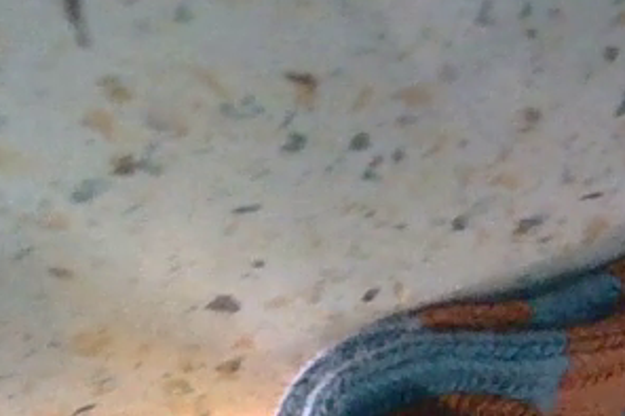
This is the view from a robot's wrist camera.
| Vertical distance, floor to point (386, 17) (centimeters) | 0.0 |
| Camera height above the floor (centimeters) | 4.7 |
